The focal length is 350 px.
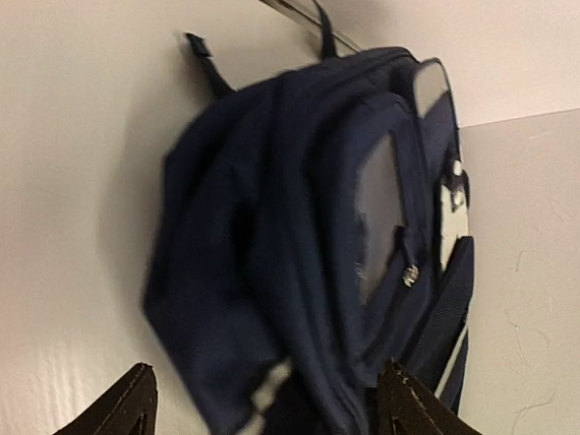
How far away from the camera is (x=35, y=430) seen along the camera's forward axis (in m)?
0.12

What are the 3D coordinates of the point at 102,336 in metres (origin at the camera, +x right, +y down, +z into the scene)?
(-0.097, 0.063, 0.155)

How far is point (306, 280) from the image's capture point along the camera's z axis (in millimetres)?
153

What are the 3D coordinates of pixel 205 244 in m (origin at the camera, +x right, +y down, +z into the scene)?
(-0.040, 0.013, 0.159)

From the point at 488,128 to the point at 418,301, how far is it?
0.60 m

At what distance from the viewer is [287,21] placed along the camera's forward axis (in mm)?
294

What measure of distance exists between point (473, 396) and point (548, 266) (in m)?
0.34

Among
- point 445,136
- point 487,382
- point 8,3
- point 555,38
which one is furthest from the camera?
point 487,382

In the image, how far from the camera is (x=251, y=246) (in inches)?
6.29

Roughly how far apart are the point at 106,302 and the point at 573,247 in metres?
0.77

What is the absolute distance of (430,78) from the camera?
254 mm

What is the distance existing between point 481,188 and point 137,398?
0.77 metres

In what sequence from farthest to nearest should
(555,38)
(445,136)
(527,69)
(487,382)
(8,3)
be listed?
(487,382) → (527,69) → (555,38) → (445,136) → (8,3)

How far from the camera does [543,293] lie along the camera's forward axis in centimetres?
57.8

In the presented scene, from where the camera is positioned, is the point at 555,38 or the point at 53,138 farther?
the point at 555,38

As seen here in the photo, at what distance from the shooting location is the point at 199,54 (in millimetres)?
212

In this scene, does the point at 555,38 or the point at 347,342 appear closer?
the point at 347,342

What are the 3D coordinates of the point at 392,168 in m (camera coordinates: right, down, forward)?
(0.064, -0.030, 0.209)

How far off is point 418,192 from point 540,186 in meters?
0.56

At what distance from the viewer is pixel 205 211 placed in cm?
16.0

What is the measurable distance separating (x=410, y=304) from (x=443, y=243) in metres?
0.07

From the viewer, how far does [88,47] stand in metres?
0.16

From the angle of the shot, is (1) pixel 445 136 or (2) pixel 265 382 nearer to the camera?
(2) pixel 265 382
